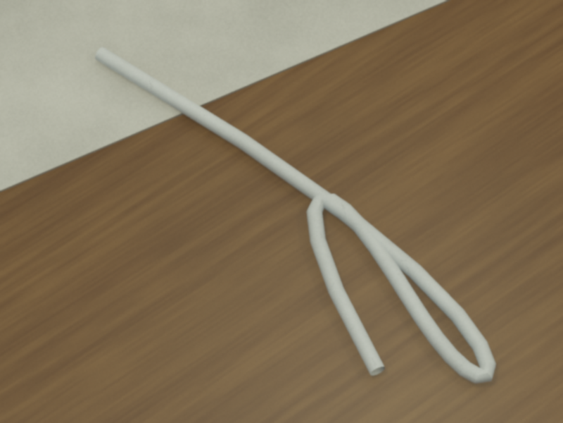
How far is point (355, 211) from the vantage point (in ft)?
1.675

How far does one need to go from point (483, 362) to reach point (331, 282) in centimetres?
5.1

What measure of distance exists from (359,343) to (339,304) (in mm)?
14

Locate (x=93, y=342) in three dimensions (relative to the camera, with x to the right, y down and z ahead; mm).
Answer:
(-56, 39, 492)

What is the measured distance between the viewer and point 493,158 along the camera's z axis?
1.728 feet

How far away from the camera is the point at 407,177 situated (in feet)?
1.715

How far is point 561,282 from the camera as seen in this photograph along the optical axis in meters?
0.505

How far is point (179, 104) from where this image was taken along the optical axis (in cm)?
52.9

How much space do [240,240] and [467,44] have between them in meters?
0.105

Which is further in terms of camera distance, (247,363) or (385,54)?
(385,54)

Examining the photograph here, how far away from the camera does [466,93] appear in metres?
0.539

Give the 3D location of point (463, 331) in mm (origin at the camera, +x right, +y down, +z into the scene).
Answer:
(54, 35, 491)

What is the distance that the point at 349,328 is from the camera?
19.32 inches

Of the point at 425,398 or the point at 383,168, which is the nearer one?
the point at 425,398

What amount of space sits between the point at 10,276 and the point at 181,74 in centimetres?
8.9

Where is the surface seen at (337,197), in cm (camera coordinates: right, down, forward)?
(1.7, -0.4, 51.2)

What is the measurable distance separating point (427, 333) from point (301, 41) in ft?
0.374

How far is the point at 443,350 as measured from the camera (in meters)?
0.487

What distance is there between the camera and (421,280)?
498 mm

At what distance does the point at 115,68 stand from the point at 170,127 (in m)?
0.027

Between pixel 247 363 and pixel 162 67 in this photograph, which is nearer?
pixel 247 363
